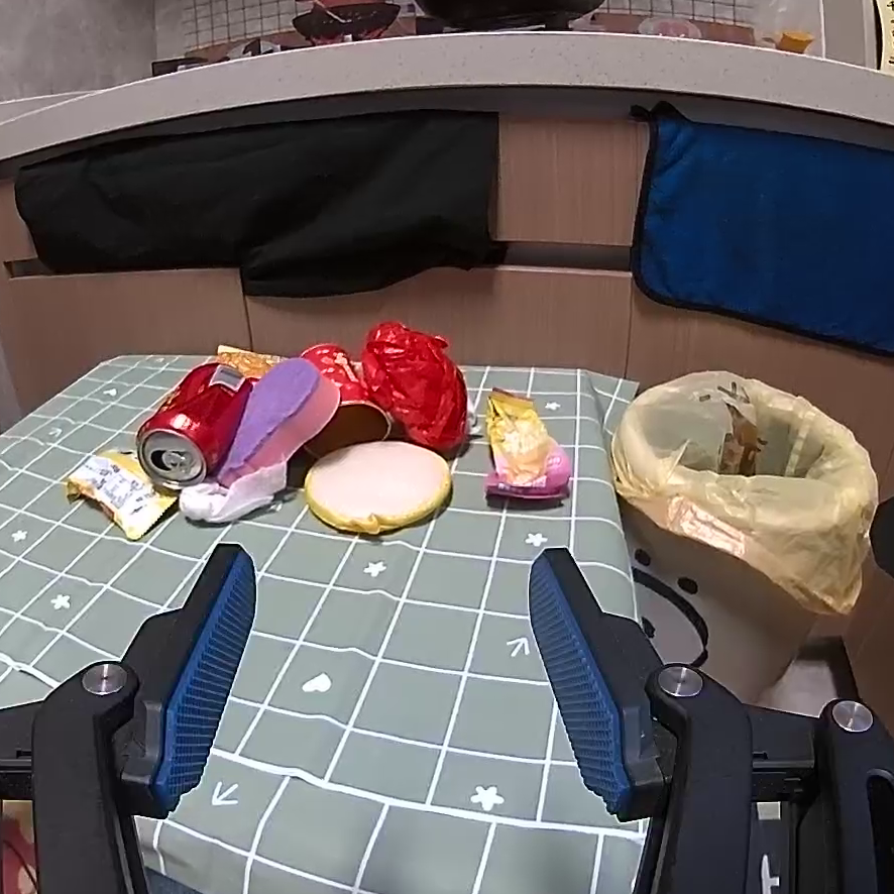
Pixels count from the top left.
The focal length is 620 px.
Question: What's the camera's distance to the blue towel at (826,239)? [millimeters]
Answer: 495

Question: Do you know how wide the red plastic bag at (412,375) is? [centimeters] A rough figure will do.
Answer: 7

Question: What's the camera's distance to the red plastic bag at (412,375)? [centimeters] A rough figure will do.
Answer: 47

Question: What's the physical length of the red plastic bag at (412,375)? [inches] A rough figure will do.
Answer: 4

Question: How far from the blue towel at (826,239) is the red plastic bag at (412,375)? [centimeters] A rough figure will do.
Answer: 44

